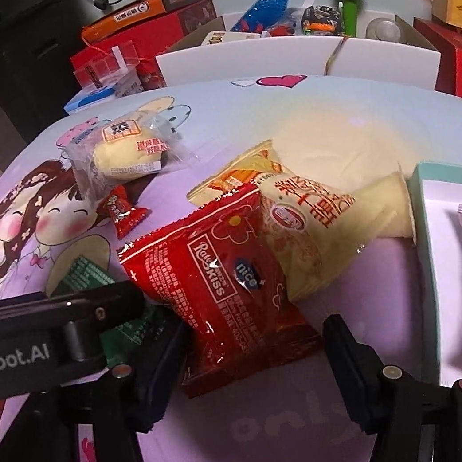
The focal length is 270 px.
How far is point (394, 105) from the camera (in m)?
0.222
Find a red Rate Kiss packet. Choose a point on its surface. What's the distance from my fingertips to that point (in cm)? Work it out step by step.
Where the fingertips would meet: pixel (255, 321), depth ~ 12.9 cm
Red Rate Kiss packet: pixel (208, 263), depth ~ 10.7 cm
Forward = object depth - fingertip depth = 10.7 - 12.9 = -2.2 cm
Right of the fingertips ~ -1.9 cm
Down from the fingertips ~ -3.0 cm
Distance = sqrt(forward**2 + right**2 + down**2) = sqrt((-2.2)**2 + (-1.9)**2 + (-3.0)**2) = 4.2 cm
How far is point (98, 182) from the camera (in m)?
0.189
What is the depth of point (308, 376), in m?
0.116
